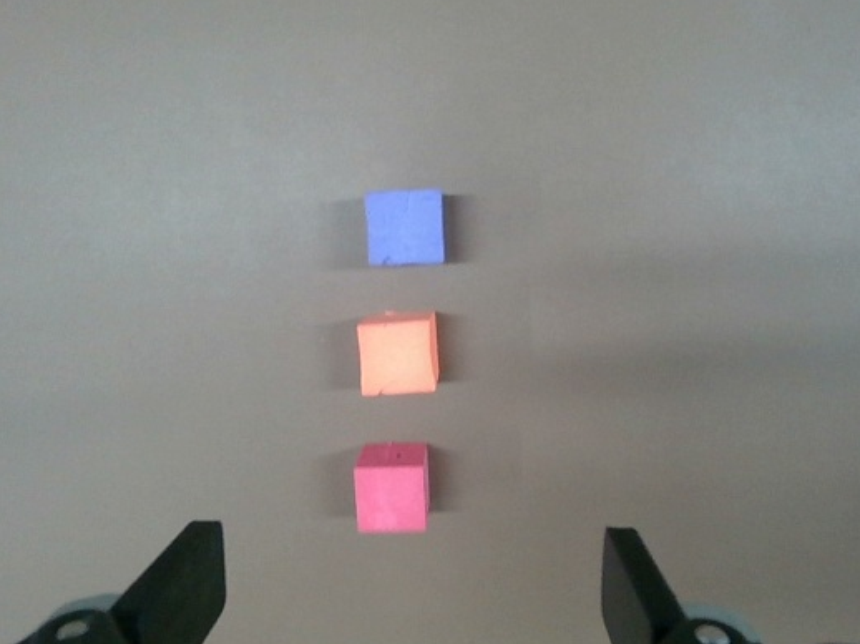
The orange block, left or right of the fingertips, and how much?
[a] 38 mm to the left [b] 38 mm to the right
[a] 38 mm to the left
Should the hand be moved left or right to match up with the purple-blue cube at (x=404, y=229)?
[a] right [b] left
[b] left
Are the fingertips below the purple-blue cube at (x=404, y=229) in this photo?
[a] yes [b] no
[a] yes
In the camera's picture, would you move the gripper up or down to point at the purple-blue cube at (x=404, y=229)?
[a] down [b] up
[b] up
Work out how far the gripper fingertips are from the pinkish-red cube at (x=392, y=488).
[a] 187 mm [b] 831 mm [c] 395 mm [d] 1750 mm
[c] 395 mm
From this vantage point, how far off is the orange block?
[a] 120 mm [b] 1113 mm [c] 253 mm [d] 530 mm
[d] 530 mm
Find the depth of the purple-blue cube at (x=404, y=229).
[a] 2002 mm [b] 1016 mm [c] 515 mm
[c] 515 mm
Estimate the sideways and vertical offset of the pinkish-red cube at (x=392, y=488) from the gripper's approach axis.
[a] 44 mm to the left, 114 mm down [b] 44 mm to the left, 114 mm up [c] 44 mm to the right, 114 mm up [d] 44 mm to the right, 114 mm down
[a] 44 mm to the left, 114 mm down
